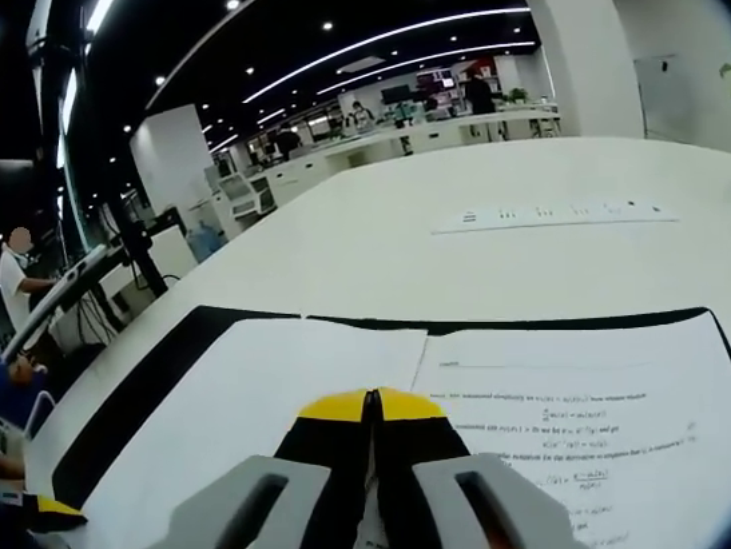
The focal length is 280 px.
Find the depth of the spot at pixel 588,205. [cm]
23.3 cm
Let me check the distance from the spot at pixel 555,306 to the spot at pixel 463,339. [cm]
6.6 cm
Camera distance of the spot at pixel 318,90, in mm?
4917 mm
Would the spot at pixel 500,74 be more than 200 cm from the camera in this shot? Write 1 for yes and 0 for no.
1
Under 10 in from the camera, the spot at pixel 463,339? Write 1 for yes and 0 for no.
1
